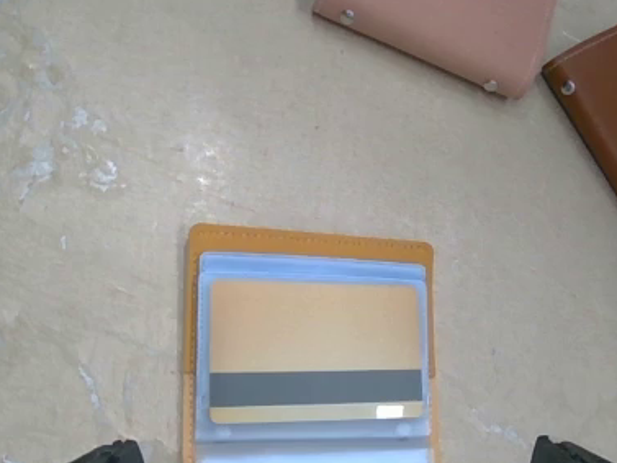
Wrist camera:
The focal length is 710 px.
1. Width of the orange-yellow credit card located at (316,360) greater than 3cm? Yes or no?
yes
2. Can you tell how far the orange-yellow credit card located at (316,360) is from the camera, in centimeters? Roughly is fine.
about 28cm
